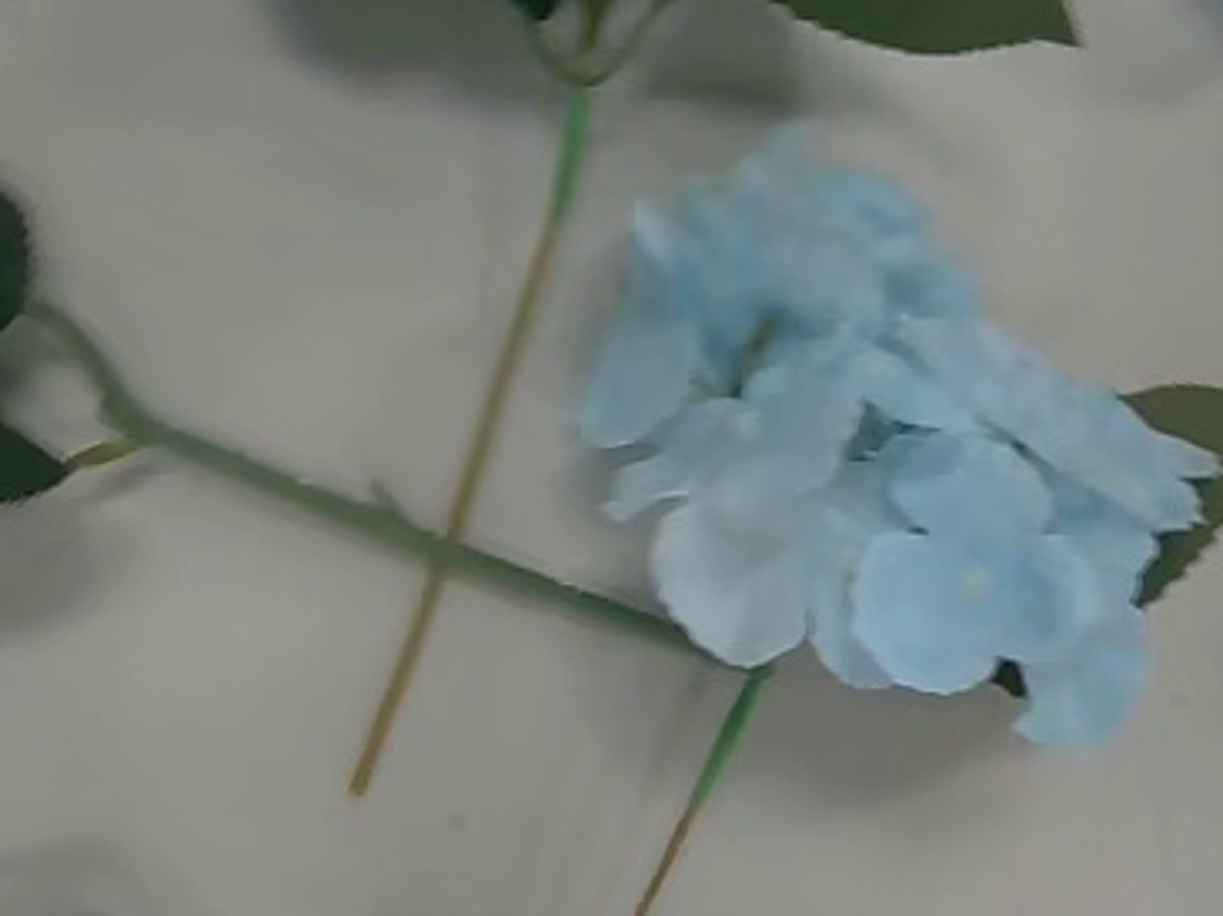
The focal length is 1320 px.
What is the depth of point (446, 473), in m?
0.313
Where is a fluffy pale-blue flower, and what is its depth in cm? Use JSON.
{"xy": [806, 399], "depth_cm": 27.2}
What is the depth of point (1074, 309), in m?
0.411
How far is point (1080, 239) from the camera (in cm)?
41.3
